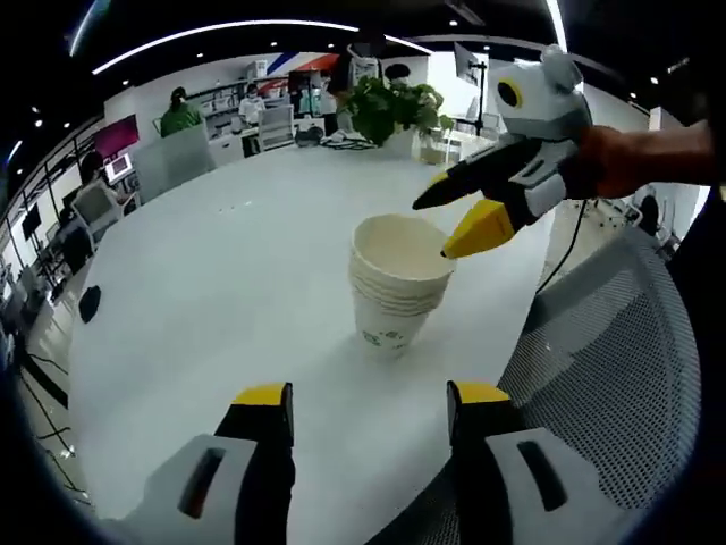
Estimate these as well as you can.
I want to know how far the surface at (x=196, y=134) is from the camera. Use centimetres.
Roughly 87.4 centimetres.

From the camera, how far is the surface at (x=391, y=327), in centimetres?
I'd say 17.7 centimetres.

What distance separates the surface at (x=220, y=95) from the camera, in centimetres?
Around 292.7 centimetres.

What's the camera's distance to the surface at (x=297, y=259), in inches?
I'd say 13.3 inches.

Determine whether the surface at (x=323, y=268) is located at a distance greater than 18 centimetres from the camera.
yep

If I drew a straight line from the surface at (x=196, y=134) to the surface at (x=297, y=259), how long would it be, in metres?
I get 1.216 metres.

